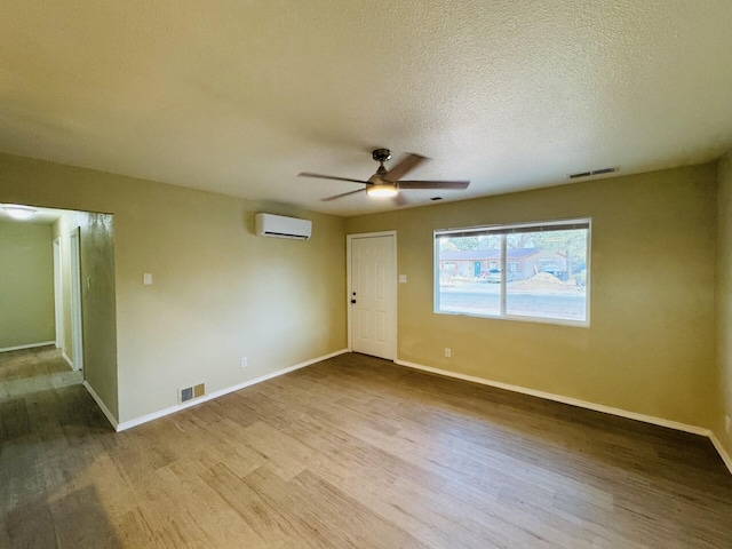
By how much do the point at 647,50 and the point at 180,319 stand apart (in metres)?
3.99

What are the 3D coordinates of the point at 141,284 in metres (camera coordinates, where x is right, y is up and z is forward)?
(-2.22, -0.10, 2.93)

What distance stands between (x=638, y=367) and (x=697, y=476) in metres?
0.97

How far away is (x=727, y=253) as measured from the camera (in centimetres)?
230

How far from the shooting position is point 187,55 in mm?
1240

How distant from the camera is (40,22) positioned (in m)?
1.06

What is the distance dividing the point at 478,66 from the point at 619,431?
10.7 ft

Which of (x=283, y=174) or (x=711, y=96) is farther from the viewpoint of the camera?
(x=283, y=174)

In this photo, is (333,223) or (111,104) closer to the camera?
(111,104)

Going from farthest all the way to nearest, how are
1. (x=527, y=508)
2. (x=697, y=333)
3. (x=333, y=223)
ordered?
(x=333, y=223) → (x=697, y=333) → (x=527, y=508)

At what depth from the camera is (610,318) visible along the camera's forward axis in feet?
9.83

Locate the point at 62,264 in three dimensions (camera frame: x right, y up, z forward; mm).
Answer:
(-5051, 162, 4938)

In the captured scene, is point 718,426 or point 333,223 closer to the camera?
point 718,426

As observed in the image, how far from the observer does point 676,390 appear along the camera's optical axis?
272cm

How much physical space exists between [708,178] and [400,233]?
3128 millimetres

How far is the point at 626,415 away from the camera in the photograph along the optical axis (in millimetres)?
2938

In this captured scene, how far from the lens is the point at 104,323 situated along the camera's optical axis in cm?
309

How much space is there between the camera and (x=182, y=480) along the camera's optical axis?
212 centimetres

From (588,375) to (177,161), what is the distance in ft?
14.6

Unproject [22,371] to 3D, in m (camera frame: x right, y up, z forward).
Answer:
(-5.02, -1.41, 4.34)

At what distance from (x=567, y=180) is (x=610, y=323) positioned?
1.51m

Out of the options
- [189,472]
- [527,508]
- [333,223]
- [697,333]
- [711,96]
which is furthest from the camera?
[333,223]

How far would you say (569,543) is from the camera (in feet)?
5.34
